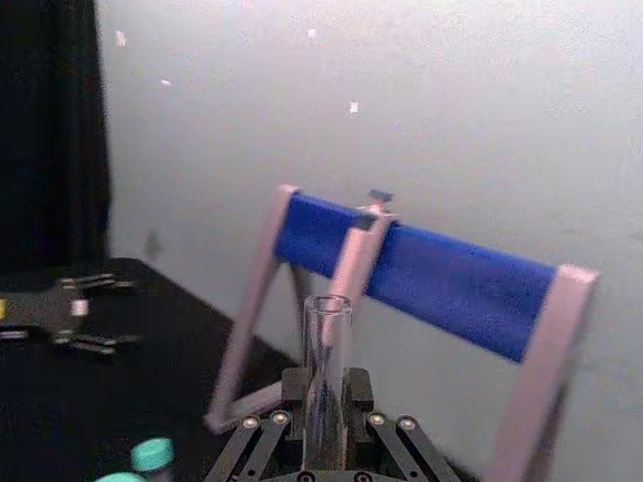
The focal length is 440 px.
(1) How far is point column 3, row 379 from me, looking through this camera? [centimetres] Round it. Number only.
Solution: 51
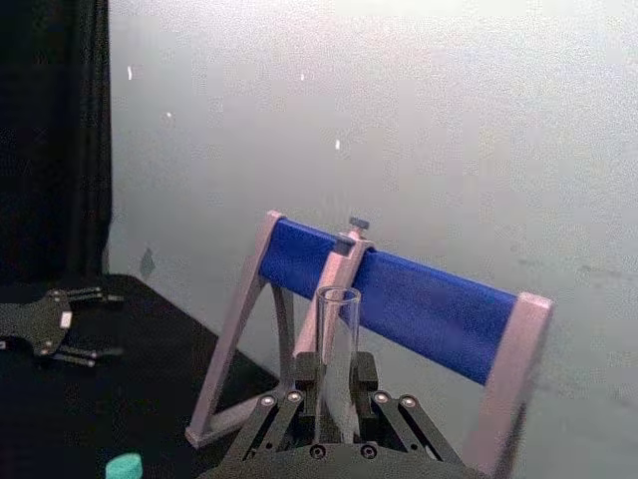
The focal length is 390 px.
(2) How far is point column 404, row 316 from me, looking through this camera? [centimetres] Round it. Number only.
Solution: 33
